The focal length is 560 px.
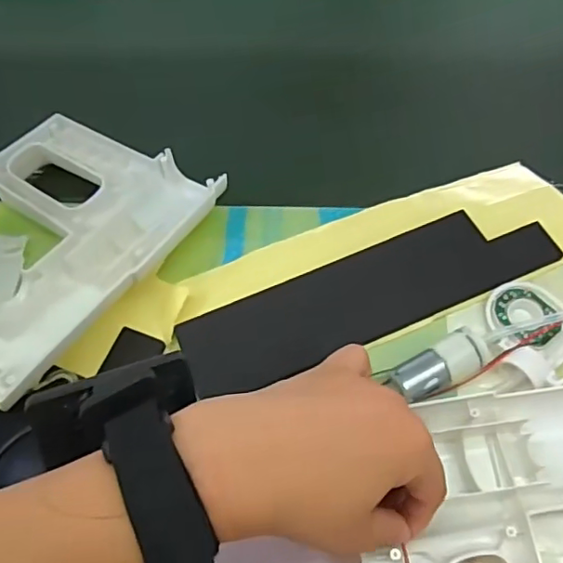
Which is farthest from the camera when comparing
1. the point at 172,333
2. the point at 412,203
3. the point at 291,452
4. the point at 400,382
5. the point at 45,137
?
the point at 45,137

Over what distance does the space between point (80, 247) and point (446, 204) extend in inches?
10.08

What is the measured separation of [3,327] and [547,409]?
32.9 cm

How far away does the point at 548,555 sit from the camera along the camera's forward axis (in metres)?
0.306

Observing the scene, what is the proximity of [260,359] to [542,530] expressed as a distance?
22.2cm

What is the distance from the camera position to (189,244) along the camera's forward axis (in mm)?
402

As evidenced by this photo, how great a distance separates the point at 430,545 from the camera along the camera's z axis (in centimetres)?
29.4

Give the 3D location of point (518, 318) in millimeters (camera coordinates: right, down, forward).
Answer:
(150, 23, 361)

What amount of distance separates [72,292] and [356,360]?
0.627ft

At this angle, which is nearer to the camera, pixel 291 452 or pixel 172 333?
pixel 291 452

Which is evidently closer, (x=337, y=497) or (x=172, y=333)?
(x=337, y=497)

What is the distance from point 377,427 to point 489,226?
0.687ft

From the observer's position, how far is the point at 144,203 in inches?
16.06

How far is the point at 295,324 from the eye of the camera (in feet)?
1.491

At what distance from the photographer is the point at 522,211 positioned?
0.401m

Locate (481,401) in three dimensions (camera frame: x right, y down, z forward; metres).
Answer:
(0.112, 0.067, 0.319)

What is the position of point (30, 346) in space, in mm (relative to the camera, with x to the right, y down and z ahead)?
(-162, 41, 362)

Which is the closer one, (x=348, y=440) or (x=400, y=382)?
(x=348, y=440)

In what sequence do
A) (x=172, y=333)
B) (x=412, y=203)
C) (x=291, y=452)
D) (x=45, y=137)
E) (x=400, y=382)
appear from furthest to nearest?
(x=45, y=137)
(x=412, y=203)
(x=172, y=333)
(x=400, y=382)
(x=291, y=452)

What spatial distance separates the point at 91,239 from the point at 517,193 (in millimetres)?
303

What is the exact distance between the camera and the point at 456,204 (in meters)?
0.406

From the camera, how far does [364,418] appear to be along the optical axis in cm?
24.1

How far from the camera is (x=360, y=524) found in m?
0.236
